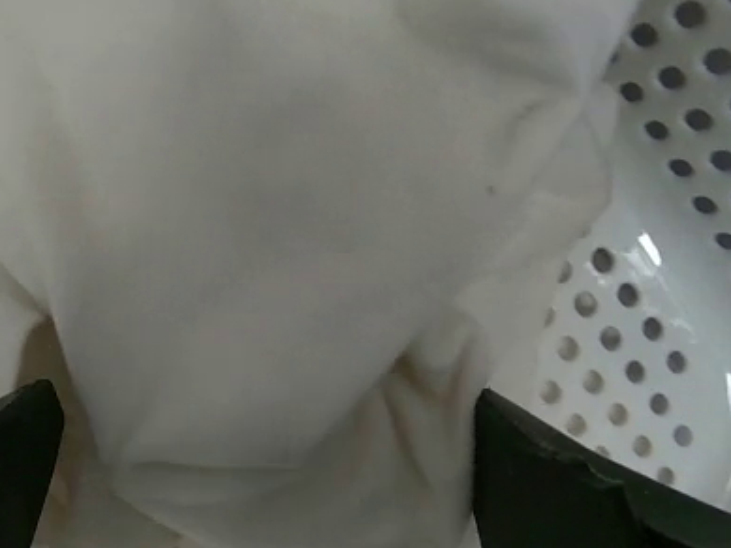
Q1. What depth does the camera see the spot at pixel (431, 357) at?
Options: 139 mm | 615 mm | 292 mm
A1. 139 mm

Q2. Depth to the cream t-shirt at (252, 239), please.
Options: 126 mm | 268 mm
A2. 126 mm

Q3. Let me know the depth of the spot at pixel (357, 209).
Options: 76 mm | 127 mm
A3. 127 mm

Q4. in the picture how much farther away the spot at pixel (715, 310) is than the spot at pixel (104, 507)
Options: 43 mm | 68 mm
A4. 43 mm

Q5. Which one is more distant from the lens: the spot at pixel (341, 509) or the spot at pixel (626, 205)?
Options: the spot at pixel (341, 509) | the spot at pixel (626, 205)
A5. the spot at pixel (626, 205)

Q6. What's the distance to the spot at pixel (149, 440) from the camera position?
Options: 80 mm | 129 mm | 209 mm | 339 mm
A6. 129 mm

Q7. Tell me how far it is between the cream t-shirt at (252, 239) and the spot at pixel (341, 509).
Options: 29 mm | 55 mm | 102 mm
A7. 55 mm

